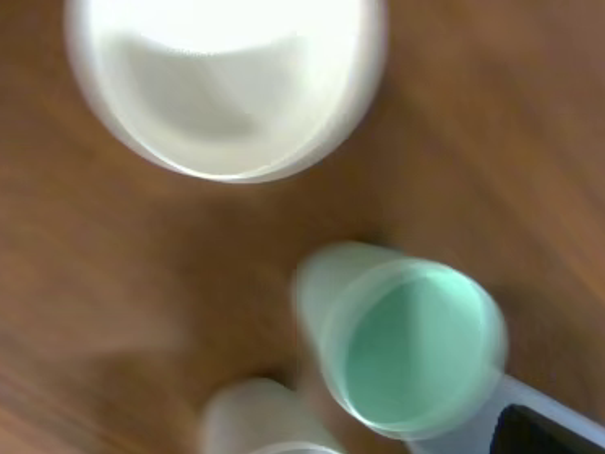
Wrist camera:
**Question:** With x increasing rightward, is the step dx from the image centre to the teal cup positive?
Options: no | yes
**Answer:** yes

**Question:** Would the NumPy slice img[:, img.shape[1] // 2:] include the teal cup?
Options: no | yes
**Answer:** yes

